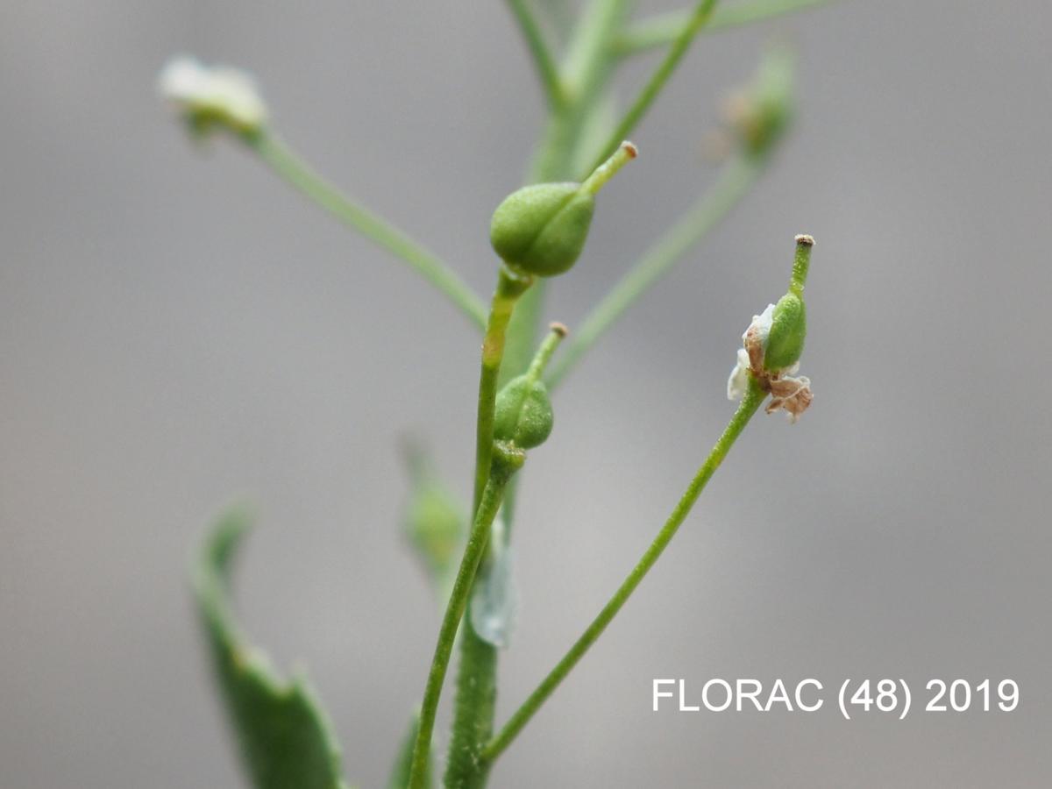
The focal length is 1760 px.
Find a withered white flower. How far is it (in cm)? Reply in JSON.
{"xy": [768, 380], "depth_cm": 4.1}
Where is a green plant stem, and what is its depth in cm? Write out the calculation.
Pixel: (631, 579)
Opposite edges: (489, 763), (764, 394)
Span in pixels = sqrt((764 - 489)**2 + (763 - 394)**2) = 460 px
Actual span ~ 1.0 cm
Distance = focal length * actual span / span in pixels = 1760 * 1.0 / 460 = 3.8 cm
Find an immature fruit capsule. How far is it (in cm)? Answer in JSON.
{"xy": [550, 220], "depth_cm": 3.7}
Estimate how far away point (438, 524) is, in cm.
5.9
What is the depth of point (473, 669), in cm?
4.5
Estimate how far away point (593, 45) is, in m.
0.06
